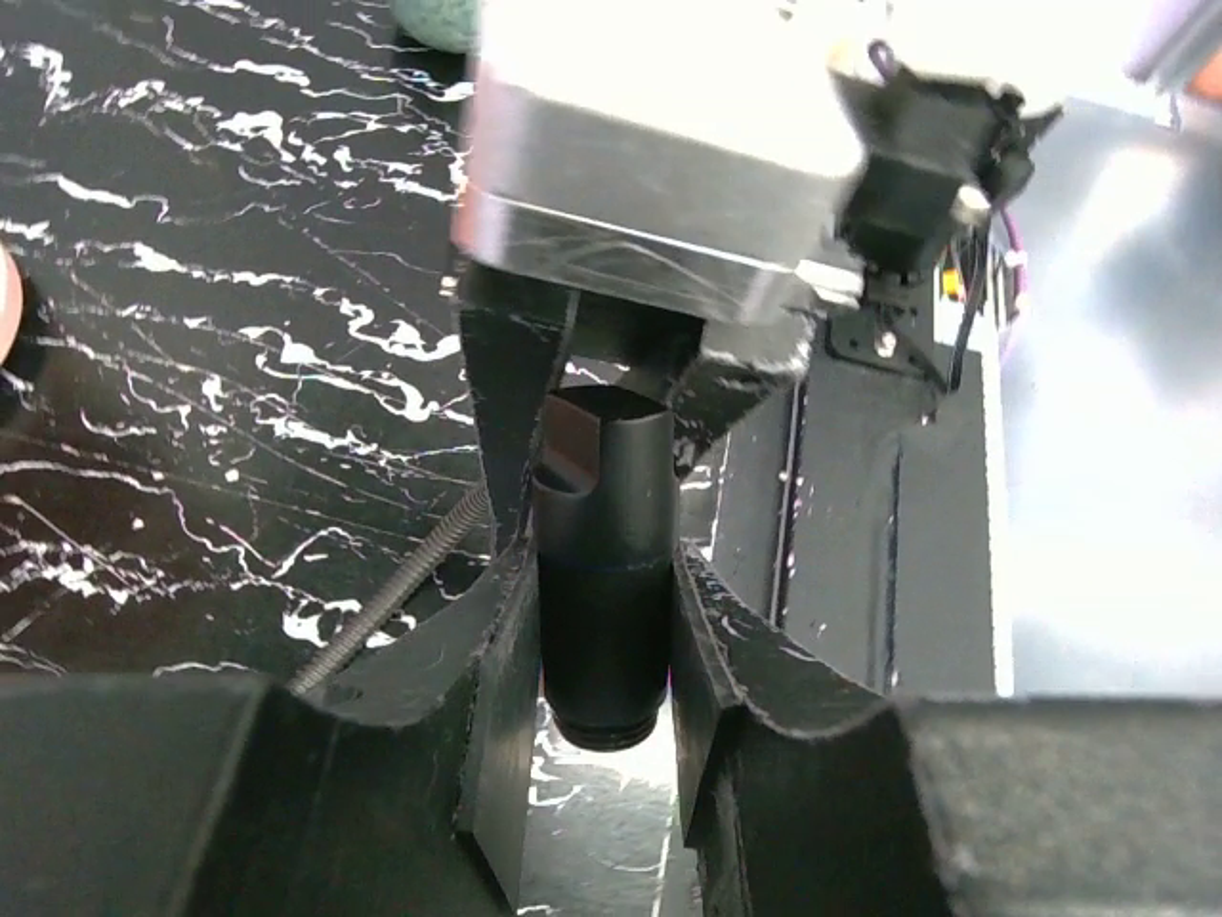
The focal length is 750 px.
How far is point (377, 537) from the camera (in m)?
0.383
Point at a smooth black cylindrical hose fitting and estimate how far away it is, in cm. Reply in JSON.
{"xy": [604, 476], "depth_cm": 11.8}
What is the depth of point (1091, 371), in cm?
50.7
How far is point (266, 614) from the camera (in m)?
0.359
